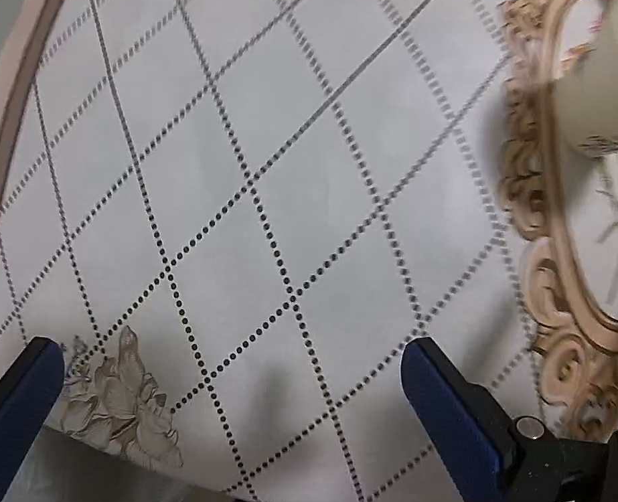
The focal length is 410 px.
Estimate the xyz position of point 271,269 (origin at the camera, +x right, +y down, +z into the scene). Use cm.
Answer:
(-1.9, 0.9, 20.9)

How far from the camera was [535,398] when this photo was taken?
20.3cm

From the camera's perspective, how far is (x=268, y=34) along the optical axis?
0.212 metres

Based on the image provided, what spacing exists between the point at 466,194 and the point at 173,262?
161 mm

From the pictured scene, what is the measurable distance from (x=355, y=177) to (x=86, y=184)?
0.154m

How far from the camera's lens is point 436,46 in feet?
0.687

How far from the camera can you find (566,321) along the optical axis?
0.669ft

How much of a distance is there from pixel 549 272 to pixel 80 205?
27.4 cm

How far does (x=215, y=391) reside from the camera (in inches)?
8.20

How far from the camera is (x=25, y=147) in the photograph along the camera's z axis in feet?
0.704

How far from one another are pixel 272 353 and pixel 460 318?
0.100m

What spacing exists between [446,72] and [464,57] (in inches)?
0.67

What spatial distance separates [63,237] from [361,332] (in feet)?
0.588

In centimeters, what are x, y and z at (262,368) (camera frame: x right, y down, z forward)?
(-2.3, 6.2, 20.8)

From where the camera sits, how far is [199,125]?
8.34 inches

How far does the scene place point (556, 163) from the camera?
0.206m

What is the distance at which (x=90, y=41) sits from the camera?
21.5cm

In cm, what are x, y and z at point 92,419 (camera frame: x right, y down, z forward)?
(-12.6, 10.6, 20.9)
